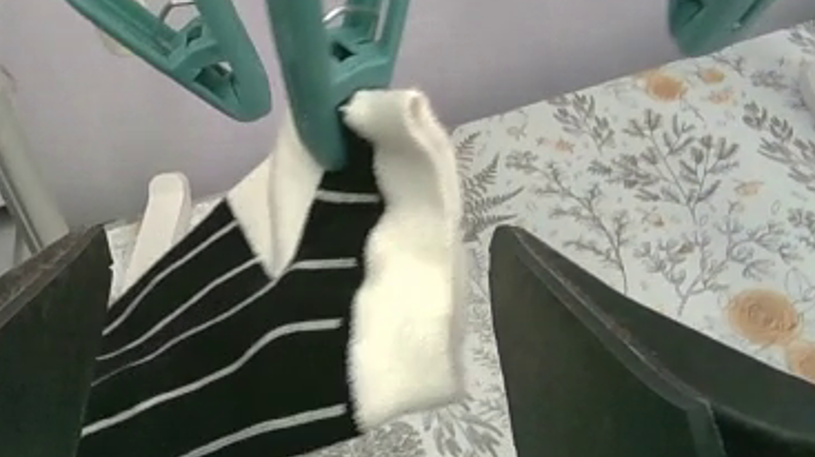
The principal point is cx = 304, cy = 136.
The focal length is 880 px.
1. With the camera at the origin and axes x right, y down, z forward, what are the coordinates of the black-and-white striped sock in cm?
(-0.2, 3.5, 16.4)
